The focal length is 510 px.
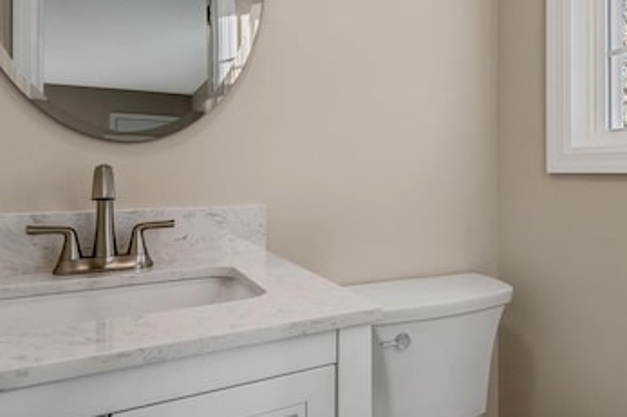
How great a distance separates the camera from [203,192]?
1315 millimetres

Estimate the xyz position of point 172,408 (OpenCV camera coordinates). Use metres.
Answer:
(-0.18, 0.26, 0.73)

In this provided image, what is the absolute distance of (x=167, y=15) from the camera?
4.15ft

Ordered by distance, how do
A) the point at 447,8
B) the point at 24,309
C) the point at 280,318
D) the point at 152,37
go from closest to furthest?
the point at 280,318
the point at 24,309
the point at 152,37
the point at 447,8

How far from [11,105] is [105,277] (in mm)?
426

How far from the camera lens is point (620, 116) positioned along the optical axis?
4.42 ft

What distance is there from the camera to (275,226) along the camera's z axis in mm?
1391

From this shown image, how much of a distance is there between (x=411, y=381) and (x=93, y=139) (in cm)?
95

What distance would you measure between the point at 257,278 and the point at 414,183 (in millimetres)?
684

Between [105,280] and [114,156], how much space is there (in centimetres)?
31

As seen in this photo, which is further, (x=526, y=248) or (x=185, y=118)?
(x=526, y=248)

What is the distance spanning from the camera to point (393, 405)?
128cm

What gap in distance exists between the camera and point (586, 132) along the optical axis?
139 centimetres

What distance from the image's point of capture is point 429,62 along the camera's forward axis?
1540mm

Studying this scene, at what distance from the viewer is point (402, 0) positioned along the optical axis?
58.4 inches

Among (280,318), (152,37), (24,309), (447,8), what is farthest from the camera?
(447,8)

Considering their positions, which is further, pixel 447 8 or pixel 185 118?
pixel 447 8

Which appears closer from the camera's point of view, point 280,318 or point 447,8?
point 280,318

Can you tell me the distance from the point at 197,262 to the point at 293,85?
0.52m

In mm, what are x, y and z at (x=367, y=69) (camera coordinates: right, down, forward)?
(165, -412, 1461)

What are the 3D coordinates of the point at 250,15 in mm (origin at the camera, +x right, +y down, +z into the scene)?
(-155, -500, 1316)

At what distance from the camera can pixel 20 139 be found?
1194 millimetres

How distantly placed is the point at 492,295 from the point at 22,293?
3.48 ft
